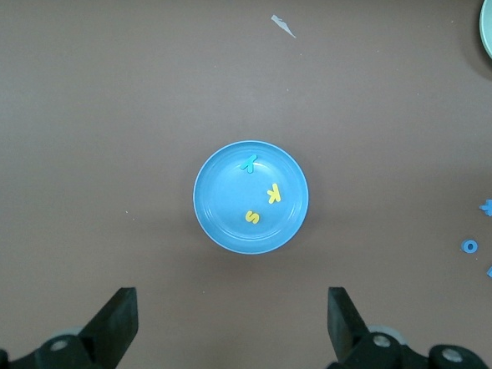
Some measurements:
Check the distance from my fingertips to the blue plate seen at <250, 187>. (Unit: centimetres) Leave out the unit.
41.1

